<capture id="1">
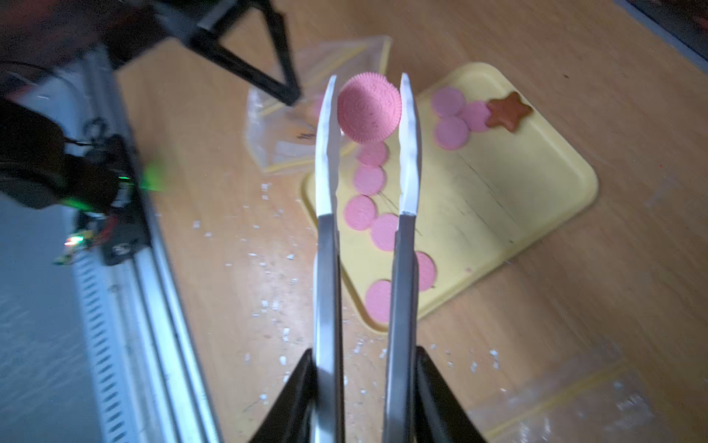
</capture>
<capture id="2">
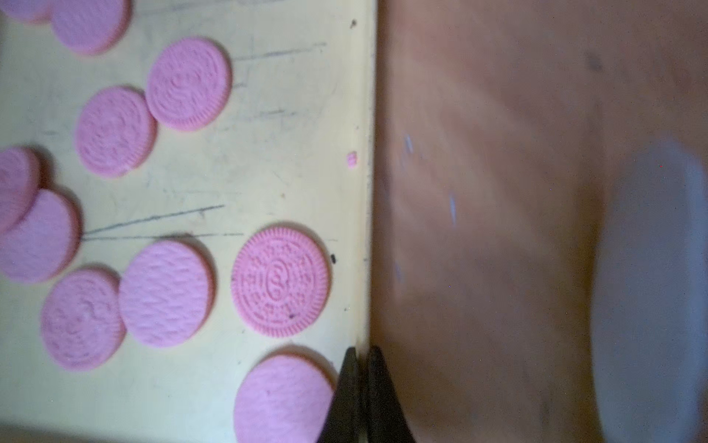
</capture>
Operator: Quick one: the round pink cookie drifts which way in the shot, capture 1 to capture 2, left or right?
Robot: left
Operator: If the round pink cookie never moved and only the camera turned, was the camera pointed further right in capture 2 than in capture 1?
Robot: yes
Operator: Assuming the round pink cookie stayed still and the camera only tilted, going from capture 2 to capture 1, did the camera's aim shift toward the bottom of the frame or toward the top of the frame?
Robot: toward the bottom of the frame
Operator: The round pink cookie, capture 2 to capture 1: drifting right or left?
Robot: right
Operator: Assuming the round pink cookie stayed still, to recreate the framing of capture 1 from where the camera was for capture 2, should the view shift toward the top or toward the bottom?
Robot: toward the bottom
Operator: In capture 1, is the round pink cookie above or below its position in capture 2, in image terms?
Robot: above
